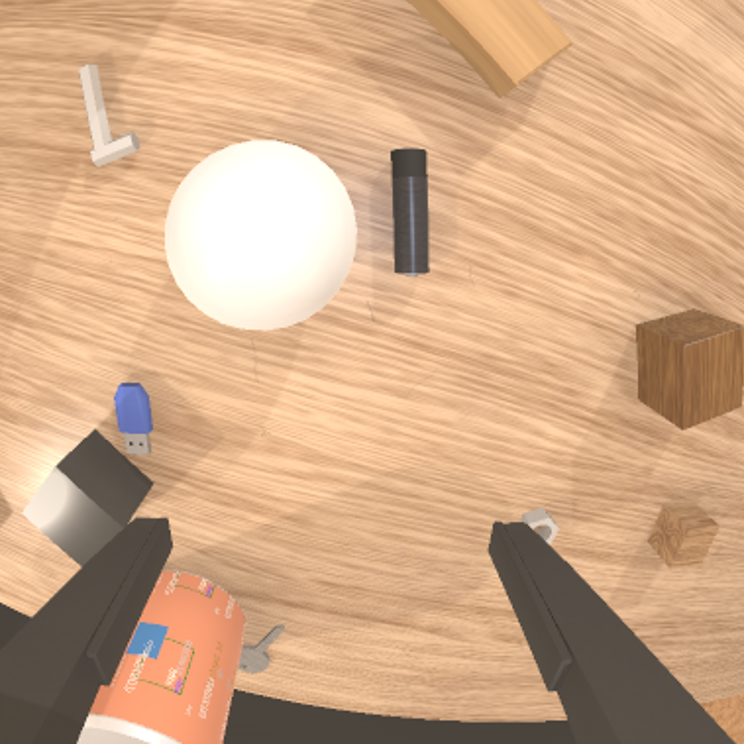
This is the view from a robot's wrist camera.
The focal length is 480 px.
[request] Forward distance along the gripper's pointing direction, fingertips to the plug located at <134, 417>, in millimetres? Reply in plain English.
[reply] To be level with the plug located at <134, 417>, the gripper must still advance 110 mm.
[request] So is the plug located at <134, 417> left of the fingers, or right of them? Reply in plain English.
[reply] In this image, the plug located at <134, 417> sits on the gripper's left.
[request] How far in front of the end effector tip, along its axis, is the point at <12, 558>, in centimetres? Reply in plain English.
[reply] Along the gripper's pointing direction, the point at <12, 558> lies ahead of the fingertips by 12 cm.
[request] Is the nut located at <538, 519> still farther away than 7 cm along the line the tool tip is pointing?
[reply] Yes
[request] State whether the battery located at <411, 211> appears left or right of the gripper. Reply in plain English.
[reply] Compared with the jaws, the battery located at <411, 211> is off to the right.
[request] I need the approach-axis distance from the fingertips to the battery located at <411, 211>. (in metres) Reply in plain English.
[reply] The remaining forward travel before the fingers are even with the battery located at <411, 211> is 0.10 m.
